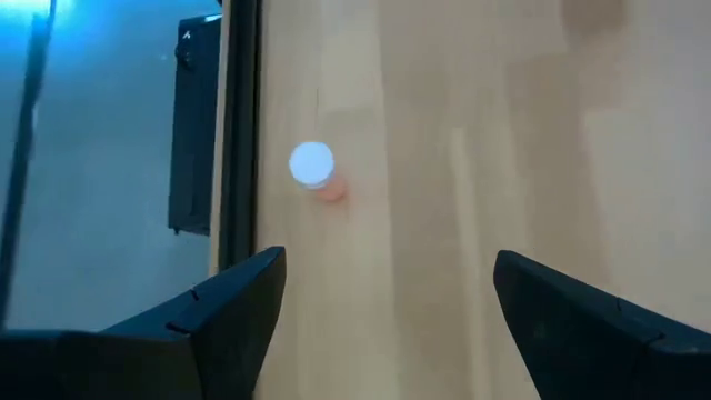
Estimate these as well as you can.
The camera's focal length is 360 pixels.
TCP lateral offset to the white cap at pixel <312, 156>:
Left 3.7 cm
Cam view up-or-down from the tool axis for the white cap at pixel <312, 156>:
Up
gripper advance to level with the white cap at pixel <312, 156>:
10.9 cm
